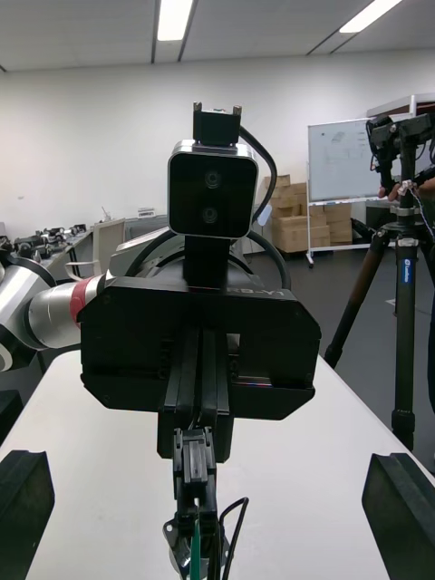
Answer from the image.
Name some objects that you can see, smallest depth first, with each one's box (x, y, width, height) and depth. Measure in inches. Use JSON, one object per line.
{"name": "black tripod", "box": [325, 118, 110, 332], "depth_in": 35.6}
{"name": "whiteboard", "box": [308, 119, 72, 82], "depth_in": 164.1}
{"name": "cardboard box", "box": [310, 206, 14, 11], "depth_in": 181.4}
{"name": "cardboard box", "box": [324, 204, 28, 19], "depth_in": 182.9}
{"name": "cardboard box", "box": [272, 228, 36, 25], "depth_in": 184.0}
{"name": "cardboard box", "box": [272, 186, 23, 12], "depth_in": 184.1}
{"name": "cardboard box", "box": [329, 219, 23, 14], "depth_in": 184.4}
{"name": "cardboard box", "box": [269, 196, 30, 12], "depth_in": 185.2}
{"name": "cardboard box", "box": [271, 205, 32, 13], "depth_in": 186.9}

